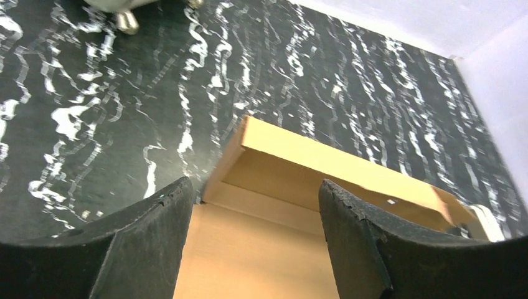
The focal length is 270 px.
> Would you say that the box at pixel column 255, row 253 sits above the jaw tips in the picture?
No.
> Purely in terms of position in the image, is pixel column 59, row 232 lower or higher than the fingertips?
Pixel column 59, row 232 is lower in the image.
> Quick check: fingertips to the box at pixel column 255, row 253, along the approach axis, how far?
24 mm ahead.
